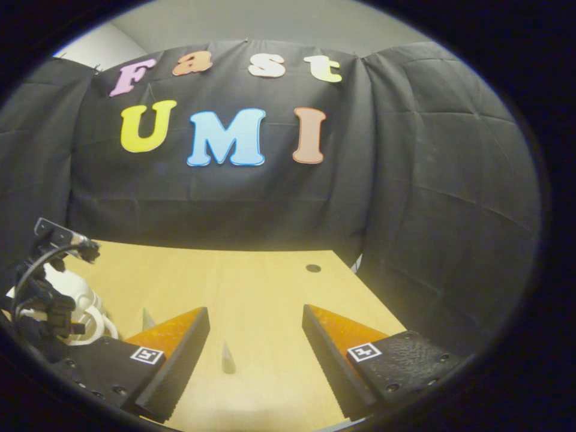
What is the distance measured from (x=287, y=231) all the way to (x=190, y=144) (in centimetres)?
62.2

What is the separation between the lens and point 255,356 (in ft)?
0.879

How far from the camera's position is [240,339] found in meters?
0.306

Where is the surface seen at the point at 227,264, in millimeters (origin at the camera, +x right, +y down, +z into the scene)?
(-196, 185, 587)

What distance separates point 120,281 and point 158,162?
0.589m

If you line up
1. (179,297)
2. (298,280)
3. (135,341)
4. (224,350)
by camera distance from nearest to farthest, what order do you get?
(135,341)
(224,350)
(179,297)
(298,280)

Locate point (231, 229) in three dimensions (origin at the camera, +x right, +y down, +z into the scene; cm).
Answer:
(-24.4, 6.7, 80.4)

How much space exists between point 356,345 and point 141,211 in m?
0.944

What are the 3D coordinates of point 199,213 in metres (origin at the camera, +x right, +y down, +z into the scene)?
(-0.380, -0.015, 0.757)

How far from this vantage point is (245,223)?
2.664 ft

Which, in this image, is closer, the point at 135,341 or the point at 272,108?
the point at 135,341

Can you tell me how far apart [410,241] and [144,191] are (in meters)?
1.136

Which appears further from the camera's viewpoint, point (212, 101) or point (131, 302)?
point (212, 101)

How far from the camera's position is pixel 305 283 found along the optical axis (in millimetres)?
548

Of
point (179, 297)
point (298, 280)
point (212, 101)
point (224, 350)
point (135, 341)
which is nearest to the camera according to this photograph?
point (135, 341)

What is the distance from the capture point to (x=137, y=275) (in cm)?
41.1

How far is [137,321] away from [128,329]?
34mm

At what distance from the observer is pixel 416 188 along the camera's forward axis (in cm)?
59.5

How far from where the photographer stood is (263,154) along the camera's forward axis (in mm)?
767

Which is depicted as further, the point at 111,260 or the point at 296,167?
the point at 296,167

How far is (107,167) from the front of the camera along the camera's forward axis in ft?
1.917

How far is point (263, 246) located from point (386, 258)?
55.8 cm

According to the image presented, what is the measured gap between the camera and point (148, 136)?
0.619 metres
